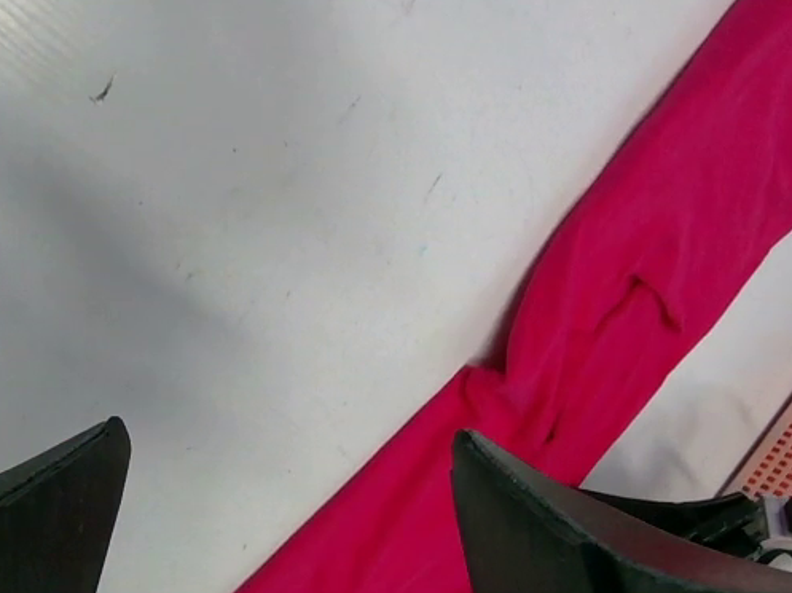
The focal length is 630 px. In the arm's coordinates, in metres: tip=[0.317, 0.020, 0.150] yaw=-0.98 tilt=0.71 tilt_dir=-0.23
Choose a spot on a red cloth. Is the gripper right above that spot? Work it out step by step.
Red cloth: at (719, 171)
Going straight down, the gripper lands at: (122, 289)
Gap right in the picture ~ 0.409 m
Gap up in the picture ~ 0.026 m
Picture right, in the arm's axes = (cos(yaw), sin(yaw)) = (cos(-0.98), sin(-0.98)) = (0.557, -0.830)
Picture up, in the arm's axes = (-sin(yaw), cos(yaw)) = (0.830, 0.557)
Move = gap right * picture right + gap up * picture up = 0.409 * (0.557, -0.830) + 0.026 * (0.830, 0.557) = (0.249, -0.325) m
New position = tip + move = (0.317, 0.020) + (0.249, -0.325) = (0.566, -0.305) m
Distance to move = sqrt(0.249**2 + (-0.325)**2) = 0.409 m
Lined up (within 0.02 m)? 0.409 >= 0.02, so no
